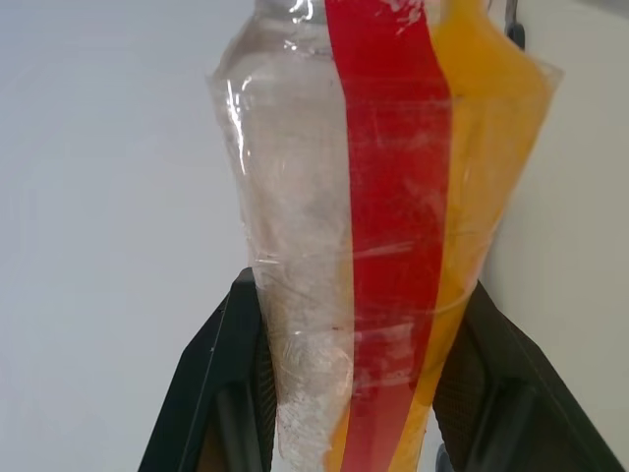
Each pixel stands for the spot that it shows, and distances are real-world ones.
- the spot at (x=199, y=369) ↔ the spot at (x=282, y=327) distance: 1.6cm
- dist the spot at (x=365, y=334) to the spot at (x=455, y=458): 2.6cm
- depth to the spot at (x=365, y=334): 6.7cm
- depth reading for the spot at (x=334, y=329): 6.7cm
